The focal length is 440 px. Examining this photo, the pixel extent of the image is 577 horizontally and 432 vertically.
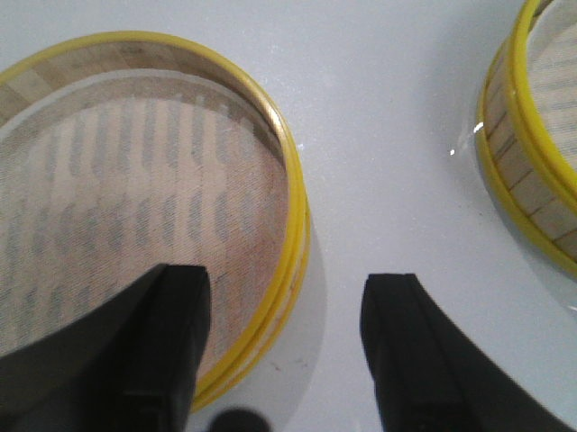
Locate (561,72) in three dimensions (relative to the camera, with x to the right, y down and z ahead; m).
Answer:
(0.166, -0.075, 0.271)

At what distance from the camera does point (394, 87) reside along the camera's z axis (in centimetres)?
31.3

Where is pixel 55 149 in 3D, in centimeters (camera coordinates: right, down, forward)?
(-15.2, -3.0, 29.0)

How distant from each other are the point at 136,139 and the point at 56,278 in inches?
3.88

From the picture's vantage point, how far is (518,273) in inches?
10.36

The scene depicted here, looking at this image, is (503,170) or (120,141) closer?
(503,170)

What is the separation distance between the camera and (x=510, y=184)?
0.851 ft

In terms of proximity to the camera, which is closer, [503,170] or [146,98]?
[503,170]

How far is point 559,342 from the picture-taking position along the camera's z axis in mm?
249

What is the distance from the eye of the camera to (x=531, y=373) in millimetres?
245

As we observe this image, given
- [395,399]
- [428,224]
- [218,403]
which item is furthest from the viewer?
[428,224]

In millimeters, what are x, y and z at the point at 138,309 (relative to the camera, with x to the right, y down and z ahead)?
(-31, 23, 91)

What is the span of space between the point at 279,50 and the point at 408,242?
0.171 m

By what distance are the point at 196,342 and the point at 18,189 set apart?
242 millimetres

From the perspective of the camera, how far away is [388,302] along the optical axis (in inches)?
3.88

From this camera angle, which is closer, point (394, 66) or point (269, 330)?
point (269, 330)

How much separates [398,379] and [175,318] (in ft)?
0.152

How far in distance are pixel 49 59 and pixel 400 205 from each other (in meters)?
0.236

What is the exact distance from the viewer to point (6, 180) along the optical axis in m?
0.284

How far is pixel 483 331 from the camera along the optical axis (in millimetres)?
254

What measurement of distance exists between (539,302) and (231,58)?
26.3 centimetres

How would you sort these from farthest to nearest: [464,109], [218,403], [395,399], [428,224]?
[464,109]
[428,224]
[218,403]
[395,399]

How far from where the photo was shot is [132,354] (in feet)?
0.276
